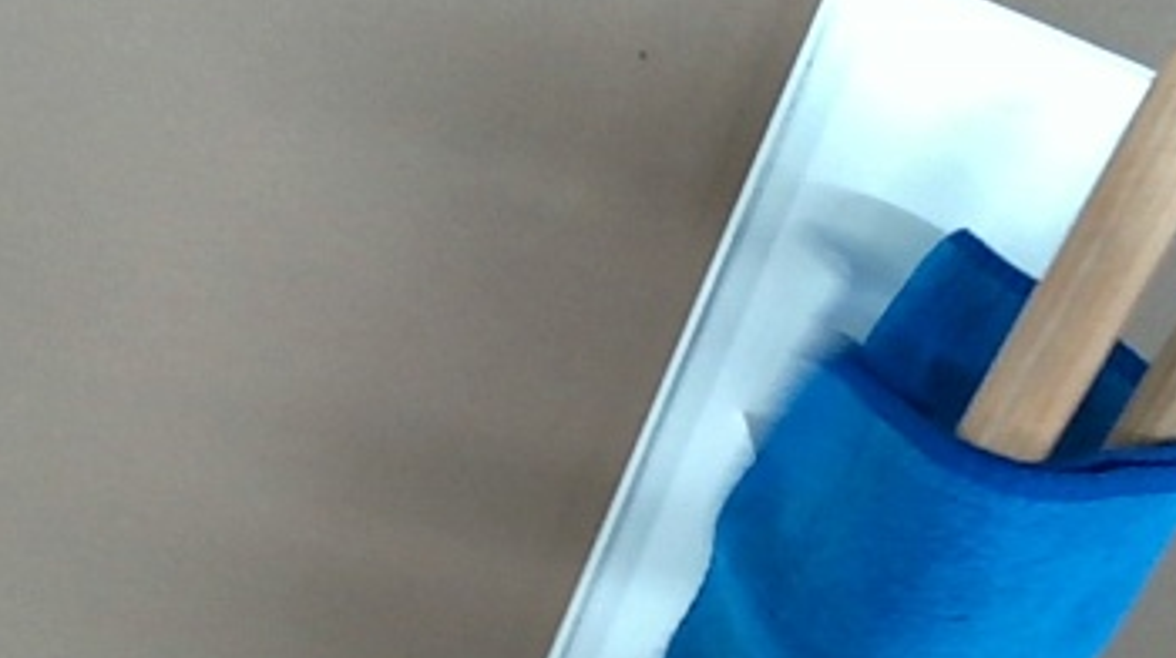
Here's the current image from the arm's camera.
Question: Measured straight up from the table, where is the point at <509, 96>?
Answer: 0.0 centimetres

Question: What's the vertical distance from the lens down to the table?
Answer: 33.8 centimetres

